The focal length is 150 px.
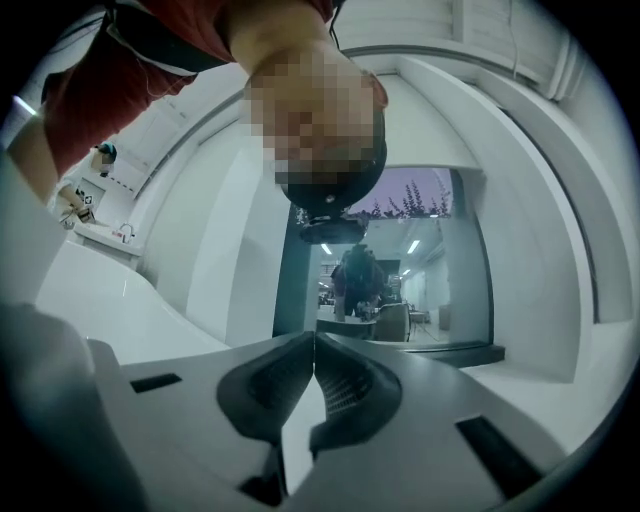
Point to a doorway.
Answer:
(400,291)

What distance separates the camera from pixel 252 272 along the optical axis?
0.401 metres

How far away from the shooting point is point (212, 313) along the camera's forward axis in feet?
1.068

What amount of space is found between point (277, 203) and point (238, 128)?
1.458m

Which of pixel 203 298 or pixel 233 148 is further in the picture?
pixel 233 148

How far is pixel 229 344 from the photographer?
0.301 metres

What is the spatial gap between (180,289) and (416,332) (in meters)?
1.372

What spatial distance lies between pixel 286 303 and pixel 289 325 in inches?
4.34

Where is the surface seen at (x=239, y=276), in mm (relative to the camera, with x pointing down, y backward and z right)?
(50, -354, -196)

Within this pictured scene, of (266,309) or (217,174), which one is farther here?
(217,174)

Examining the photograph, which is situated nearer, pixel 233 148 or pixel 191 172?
pixel 233 148

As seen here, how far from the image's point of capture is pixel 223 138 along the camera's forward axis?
1.220 metres

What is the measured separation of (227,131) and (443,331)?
8.272 ft

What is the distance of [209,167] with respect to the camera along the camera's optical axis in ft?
3.508

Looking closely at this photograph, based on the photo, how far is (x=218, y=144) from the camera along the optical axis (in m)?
1.207

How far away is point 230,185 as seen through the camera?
46.0 centimetres

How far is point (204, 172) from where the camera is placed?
107.9 centimetres

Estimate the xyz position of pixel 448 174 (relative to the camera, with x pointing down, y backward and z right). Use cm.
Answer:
(-36.7, -49.7, 58.5)
